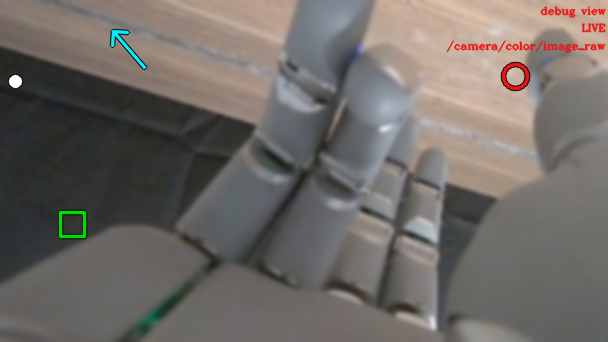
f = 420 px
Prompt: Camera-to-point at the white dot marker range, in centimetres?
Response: 70.0 cm

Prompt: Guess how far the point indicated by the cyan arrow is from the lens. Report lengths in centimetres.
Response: 46.8 cm

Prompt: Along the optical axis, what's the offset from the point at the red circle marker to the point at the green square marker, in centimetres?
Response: 38.4 cm

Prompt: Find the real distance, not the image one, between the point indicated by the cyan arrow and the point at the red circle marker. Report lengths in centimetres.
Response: 38.8 cm

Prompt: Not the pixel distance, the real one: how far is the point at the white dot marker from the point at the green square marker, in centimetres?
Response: 20.8 cm

